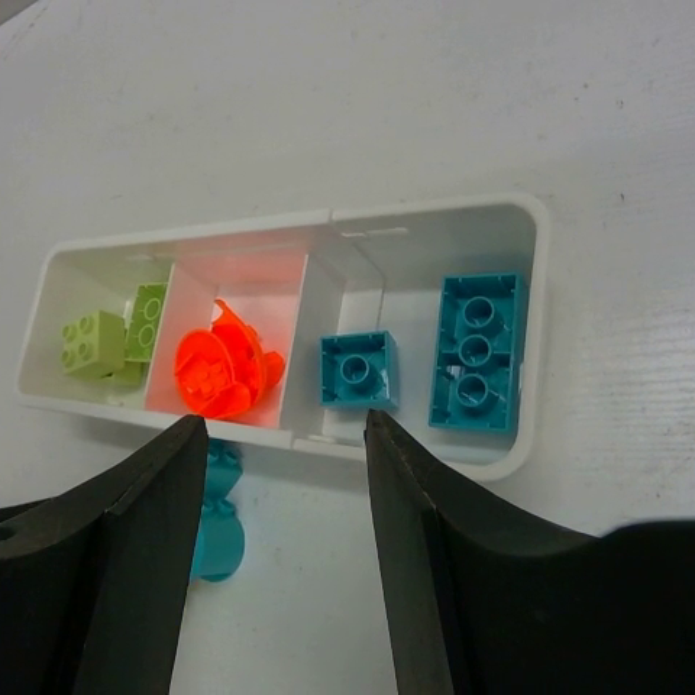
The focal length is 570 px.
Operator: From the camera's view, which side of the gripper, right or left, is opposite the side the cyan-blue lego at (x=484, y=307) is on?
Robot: Left
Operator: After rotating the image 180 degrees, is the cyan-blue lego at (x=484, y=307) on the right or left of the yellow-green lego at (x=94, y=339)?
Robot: Left
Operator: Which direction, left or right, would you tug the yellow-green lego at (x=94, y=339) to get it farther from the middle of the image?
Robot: Left
